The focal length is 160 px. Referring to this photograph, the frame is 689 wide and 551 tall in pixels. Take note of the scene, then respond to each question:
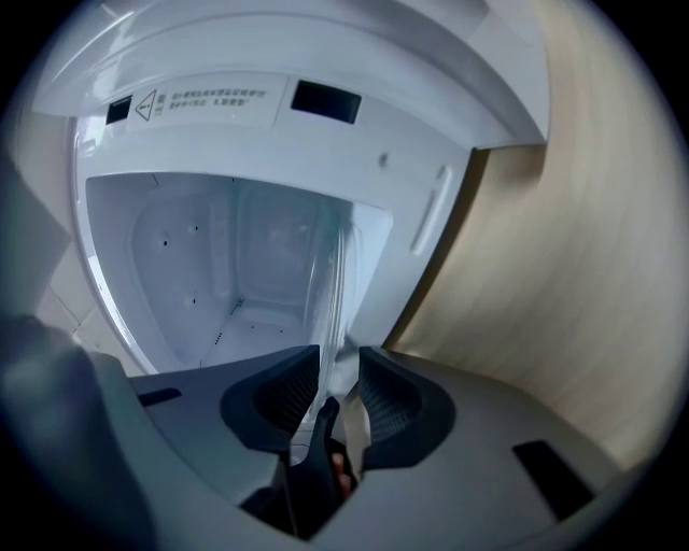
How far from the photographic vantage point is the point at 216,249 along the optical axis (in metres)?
0.237

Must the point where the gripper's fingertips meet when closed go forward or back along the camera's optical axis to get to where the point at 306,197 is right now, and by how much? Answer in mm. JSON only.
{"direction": "forward", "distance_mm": 171}

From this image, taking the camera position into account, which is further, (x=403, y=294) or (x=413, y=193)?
(x=403, y=294)

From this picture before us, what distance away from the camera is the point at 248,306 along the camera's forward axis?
346 mm

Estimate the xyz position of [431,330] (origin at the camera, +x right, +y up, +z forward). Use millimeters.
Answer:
(56, -39, 96)

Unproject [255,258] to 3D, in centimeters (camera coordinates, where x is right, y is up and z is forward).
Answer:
(-19.0, 2.7, 31.9)

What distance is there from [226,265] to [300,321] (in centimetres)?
20.4

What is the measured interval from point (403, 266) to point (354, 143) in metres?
0.058

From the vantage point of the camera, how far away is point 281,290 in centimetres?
36.4

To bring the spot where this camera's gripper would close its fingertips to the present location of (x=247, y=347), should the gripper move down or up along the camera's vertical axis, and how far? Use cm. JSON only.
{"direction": "down", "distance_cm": 9.3}

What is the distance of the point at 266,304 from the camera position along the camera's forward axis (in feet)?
1.203

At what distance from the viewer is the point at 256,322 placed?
33.2cm

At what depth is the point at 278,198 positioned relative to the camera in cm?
27.0

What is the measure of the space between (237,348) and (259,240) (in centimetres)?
21.5

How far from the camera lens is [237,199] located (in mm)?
247

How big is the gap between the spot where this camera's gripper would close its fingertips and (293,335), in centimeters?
26.5

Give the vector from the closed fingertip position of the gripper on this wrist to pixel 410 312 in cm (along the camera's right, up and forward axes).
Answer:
(5.5, 2.3, 0.6)

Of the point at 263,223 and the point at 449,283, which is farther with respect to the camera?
the point at 263,223

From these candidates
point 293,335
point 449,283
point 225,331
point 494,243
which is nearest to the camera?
point 494,243

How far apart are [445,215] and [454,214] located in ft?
0.077

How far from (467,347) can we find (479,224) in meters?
0.066

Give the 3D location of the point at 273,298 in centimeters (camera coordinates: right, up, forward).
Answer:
(-17.2, -6.5, 37.1)

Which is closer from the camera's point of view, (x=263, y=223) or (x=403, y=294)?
(x=403, y=294)

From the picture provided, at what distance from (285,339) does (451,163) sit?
0.368 meters

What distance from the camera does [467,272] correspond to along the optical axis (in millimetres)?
75

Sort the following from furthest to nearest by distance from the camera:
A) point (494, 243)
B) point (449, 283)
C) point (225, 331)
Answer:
point (225, 331), point (449, 283), point (494, 243)

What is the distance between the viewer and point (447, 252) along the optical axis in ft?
0.291
